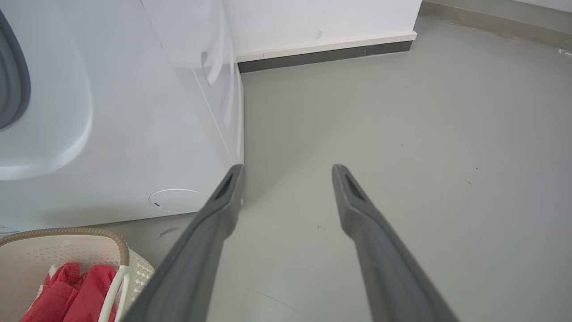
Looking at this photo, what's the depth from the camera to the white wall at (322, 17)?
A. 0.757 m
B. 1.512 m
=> A
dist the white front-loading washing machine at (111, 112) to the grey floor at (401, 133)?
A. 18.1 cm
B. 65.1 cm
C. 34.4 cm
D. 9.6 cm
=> B
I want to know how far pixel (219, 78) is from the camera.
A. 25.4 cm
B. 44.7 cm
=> B
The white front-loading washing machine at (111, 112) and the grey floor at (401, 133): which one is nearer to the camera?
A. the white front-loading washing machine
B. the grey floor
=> A
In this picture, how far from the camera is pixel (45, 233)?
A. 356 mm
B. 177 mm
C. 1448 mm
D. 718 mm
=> A
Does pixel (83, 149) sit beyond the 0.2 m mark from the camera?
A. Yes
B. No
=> A
